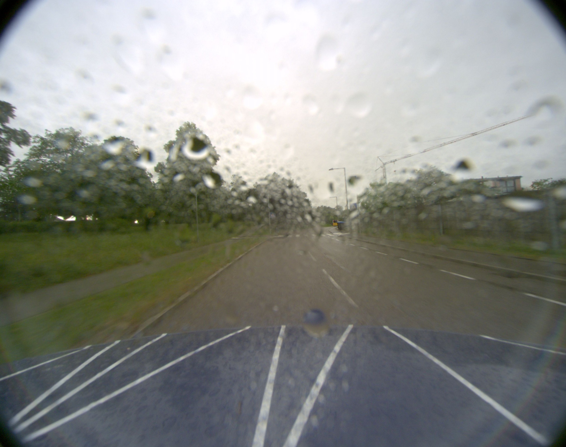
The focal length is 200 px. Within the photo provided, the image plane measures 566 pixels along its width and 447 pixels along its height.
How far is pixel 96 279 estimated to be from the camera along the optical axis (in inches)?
264

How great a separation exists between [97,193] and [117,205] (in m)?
1.72

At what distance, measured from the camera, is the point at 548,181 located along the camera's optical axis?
58.8 metres

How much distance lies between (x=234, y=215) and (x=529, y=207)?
166 feet

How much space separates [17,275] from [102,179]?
1963 centimetres

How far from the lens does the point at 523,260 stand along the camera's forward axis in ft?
21.8

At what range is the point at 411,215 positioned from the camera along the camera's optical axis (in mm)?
14921

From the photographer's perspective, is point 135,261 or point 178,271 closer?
point 178,271

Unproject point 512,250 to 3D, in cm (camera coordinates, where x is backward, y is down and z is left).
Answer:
(-757, 92, -869)

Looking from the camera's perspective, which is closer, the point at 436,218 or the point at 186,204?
the point at 436,218

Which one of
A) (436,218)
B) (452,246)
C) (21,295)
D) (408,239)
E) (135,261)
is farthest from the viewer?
(408,239)

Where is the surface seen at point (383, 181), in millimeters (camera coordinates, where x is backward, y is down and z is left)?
(-27892, -6226, -13914)

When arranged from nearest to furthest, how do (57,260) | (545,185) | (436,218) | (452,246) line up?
1. (57,260)
2. (452,246)
3. (436,218)
4. (545,185)

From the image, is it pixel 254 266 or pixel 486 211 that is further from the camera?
pixel 486 211

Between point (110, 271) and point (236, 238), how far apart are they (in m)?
17.2

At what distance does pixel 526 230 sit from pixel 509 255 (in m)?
1.48

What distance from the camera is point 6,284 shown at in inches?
188

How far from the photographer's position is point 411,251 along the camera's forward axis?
33.0 feet

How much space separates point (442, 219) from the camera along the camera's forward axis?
12.0m

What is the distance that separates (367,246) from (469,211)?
5429 millimetres

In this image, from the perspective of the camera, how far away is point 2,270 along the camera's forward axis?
501 centimetres

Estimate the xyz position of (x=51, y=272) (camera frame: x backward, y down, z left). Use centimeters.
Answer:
(-611, 145, 714)

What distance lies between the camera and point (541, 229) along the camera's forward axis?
7.44m
